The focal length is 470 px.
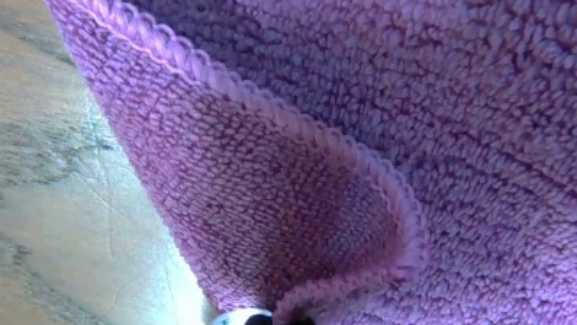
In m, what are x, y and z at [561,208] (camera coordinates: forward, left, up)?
(0.086, -0.050, -0.008)

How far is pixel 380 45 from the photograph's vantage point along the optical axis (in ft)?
0.254

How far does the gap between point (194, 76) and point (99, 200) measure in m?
0.039

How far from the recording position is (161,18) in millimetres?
77

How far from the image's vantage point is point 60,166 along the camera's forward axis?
9.4 centimetres

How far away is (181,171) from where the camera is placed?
0.086 meters

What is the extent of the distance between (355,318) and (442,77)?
0.170 feet

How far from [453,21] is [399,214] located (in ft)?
0.110

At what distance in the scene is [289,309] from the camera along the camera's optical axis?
0.292ft

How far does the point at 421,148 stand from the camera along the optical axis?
0.272ft

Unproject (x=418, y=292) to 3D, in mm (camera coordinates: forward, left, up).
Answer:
(94, -26, -26)

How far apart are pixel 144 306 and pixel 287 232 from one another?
0.043m

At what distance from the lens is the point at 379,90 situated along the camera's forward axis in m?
0.080

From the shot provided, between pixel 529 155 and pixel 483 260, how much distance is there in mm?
22

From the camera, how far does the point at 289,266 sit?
9.1 centimetres

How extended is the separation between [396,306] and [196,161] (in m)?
0.050

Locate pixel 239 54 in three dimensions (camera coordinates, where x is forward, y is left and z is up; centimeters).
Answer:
(7.9, 0.8, 1.8)

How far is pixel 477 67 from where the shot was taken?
7.7 cm
